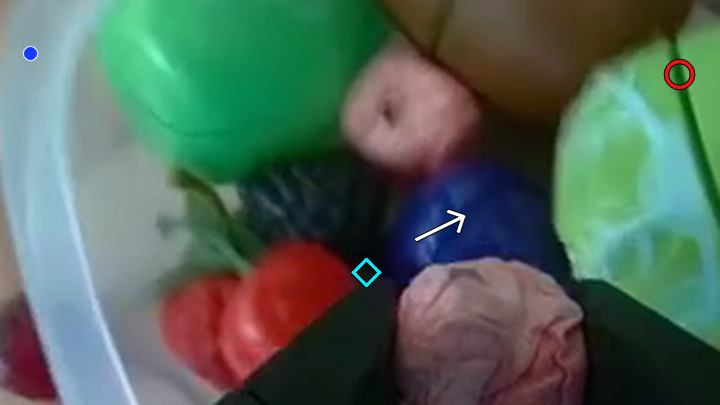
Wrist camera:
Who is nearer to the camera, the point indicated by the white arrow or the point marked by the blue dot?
The point indicated by the white arrow, by the look of it.
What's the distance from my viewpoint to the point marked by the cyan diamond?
5.7 inches from the camera.
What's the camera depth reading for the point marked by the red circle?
The point marked by the red circle sits about 4.6 inches away.
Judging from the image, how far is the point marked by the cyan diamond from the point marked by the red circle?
Roughly 2.4 inches.
